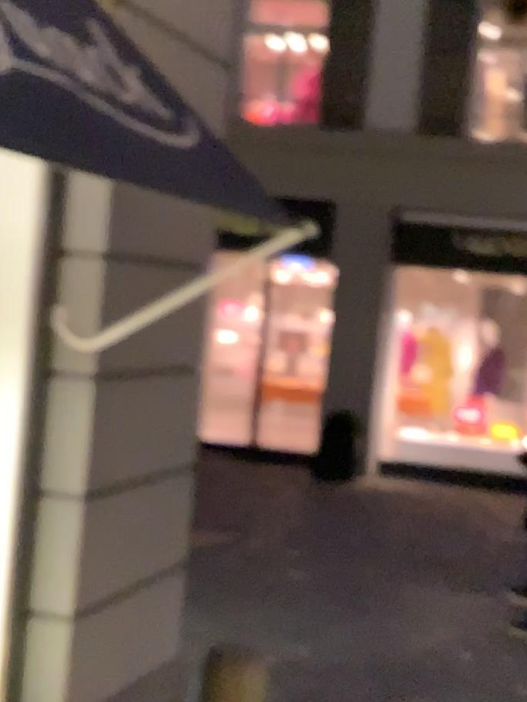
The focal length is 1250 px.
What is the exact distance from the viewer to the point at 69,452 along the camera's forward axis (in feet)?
13.7

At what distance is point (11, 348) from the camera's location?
428 cm

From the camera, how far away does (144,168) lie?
9.11ft

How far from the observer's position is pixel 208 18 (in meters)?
4.55

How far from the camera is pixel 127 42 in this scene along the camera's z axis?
3.86 m

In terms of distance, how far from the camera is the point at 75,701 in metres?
4.40

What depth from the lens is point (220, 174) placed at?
125 inches

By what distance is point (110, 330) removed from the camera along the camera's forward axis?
14.2 ft
